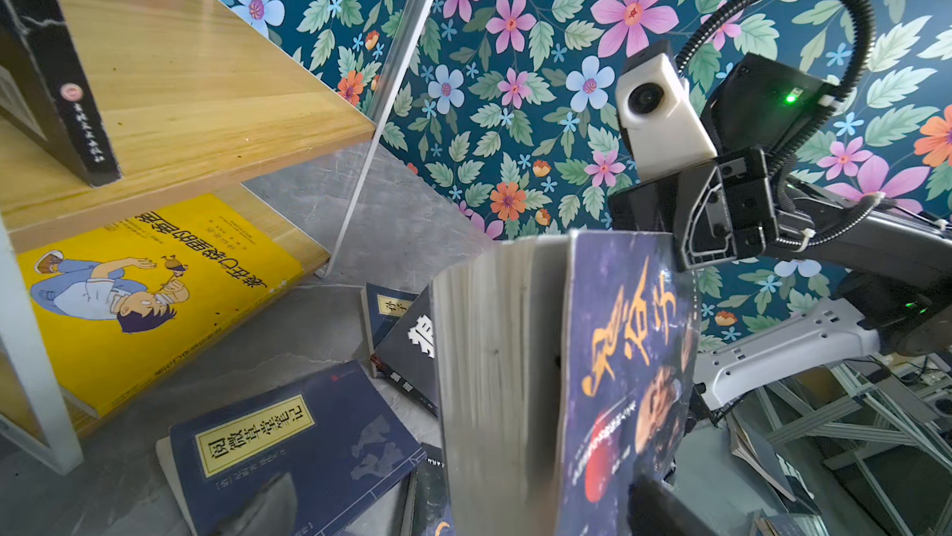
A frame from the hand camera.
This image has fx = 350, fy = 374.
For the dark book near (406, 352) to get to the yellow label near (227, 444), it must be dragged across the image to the left.
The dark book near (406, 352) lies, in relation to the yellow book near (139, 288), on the right side of it in the image.
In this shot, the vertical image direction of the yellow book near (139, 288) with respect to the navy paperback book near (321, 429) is up.
